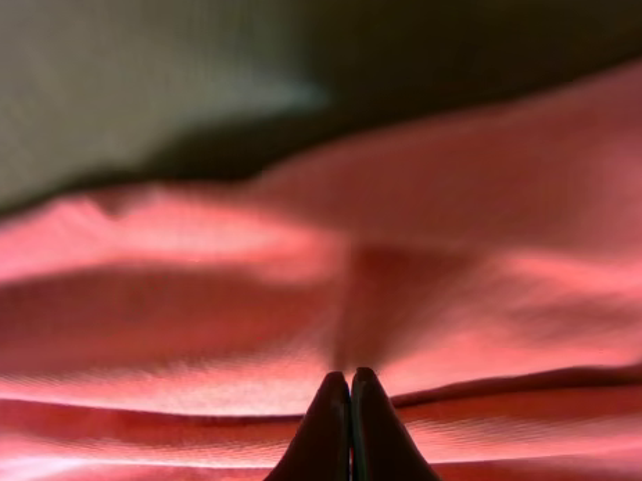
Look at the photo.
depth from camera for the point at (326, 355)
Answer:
129mm
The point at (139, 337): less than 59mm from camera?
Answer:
Nope
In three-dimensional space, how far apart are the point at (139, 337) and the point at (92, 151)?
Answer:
60mm
